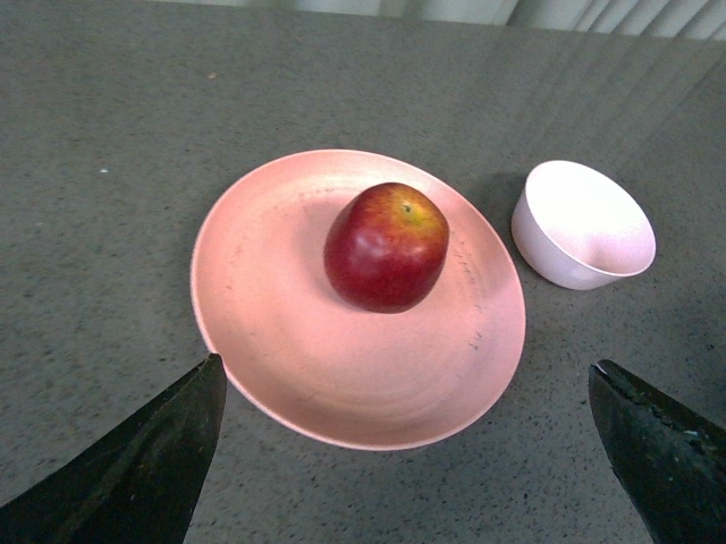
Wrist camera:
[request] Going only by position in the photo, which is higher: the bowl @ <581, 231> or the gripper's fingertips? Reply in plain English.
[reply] In the photo, the bowl @ <581, 231> appears higher than the gripper's fingertips.
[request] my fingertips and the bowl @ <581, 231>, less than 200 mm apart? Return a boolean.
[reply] False
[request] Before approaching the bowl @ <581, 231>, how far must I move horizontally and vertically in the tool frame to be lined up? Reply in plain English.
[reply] Move 194 mm right and 102 mm down.
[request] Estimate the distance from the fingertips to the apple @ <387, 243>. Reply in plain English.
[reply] Looks like 162 mm.
